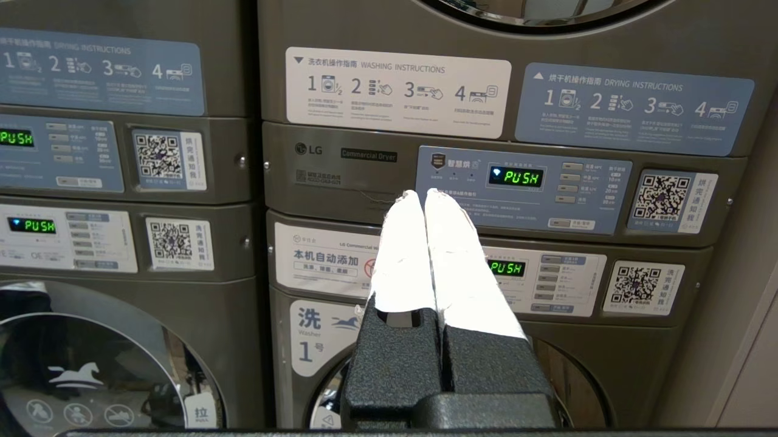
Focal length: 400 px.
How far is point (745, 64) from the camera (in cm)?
48.2
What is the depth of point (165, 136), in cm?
56.5
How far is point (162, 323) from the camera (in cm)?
67.7
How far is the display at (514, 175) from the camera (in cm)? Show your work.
Physical span ≈ 7.1 cm
Edges: (489, 174), (542, 178)
Apparent span = sqrt((542 - 489)^2 + (178 - 174)^2) = 53 px
Distance = focal length * physical span / apparent span = 400 * 7.1 / 53 = 53.6 cm
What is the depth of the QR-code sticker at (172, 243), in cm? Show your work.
Physical span ≈ 9.7 cm
Edges: (149, 242), (211, 245)
Apparent span = sqrt((211 - 149)^2 + (245 - 242)^2) = 62 px
Distance = focal length * physical span / apparent span = 400 * 9.7 / 62 = 62.6 cm
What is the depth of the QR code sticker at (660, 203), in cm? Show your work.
Physical span ≈ 6.3 cm
Edges: (659, 220), (664, 175)
Apparent span = sqrt((664 - 659)^2 + (220 - 175)^2) = 45 px
Distance = focal length * physical span / apparent span = 400 * 6.3 / 45 = 56.0 cm
